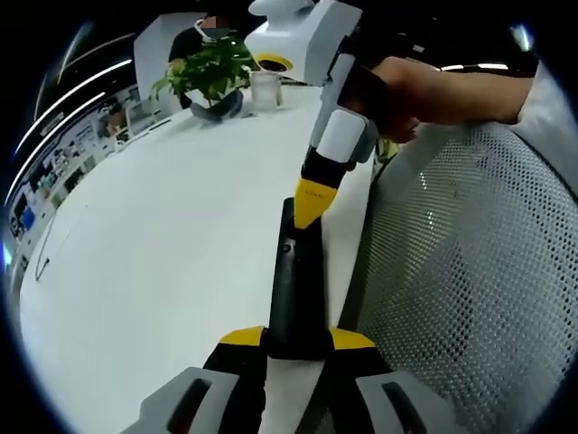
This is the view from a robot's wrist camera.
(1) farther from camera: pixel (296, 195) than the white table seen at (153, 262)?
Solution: No.
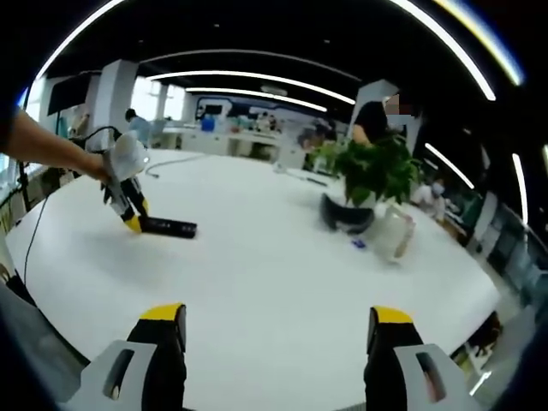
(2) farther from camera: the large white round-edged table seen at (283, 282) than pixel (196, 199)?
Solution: No.
